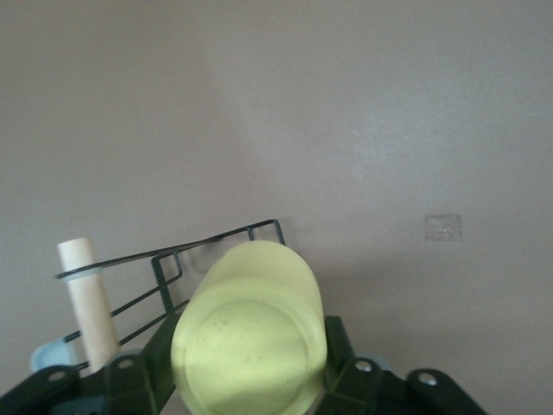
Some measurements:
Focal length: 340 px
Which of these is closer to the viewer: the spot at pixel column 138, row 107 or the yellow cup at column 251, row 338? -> Looks like the yellow cup at column 251, row 338.
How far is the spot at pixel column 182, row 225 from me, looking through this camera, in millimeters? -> Maybe 335 millimetres.
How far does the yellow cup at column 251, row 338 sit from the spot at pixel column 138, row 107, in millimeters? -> Just about 302 millimetres.
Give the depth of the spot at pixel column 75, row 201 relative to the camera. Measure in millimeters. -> 359 millimetres or so.
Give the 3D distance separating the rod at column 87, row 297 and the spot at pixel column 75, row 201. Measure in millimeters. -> That's roughly 254 millimetres.
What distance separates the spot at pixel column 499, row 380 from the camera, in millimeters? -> The spot at pixel column 499, row 380 sits about 278 millimetres away.
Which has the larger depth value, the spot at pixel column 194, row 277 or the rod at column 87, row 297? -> I think the spot at pixel column 194, row 277.
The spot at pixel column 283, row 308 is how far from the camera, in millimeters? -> It's about 125 millimetres away.
